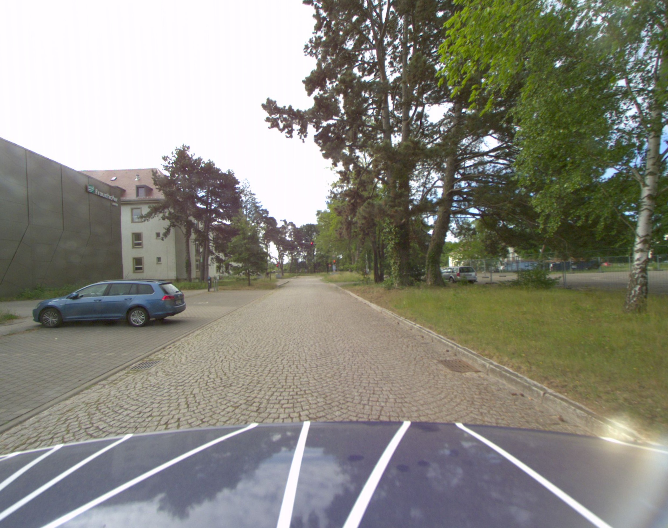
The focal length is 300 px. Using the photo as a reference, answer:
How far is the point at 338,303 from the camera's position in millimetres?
15063

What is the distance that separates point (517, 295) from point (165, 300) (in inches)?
466

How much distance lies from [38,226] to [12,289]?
15.3 ft

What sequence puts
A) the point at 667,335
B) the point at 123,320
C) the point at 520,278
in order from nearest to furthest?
1. the point at 667,335
2. the point at 123,320
3. the point at 520,278

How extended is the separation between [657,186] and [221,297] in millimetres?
20424

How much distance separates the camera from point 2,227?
16196 millimetres

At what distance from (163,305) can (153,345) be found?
6.35 ft

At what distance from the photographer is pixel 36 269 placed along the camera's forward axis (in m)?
18.2

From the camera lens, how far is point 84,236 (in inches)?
891

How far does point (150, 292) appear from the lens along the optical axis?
29.4ft

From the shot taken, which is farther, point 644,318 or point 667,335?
point 644,318

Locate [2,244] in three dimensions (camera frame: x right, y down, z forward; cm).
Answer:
(-1992, -121, 1611)

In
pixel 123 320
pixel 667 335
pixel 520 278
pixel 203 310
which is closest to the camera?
pixel 667 335

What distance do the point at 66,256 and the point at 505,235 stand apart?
30590 mm

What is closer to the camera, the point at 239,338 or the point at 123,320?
the point at 239,338

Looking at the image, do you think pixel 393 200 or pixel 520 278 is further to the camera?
pixel 520 278

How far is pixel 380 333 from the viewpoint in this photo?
7915mm

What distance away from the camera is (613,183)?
28.6 feet

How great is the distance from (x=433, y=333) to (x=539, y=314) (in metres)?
3.56

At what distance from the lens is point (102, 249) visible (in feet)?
81.1

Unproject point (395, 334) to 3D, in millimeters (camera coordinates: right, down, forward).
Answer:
(1585, 1864, 7959)

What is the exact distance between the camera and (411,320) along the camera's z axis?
8.86 meters

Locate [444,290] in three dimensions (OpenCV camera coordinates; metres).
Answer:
(5.87, 1.43, 16.52)
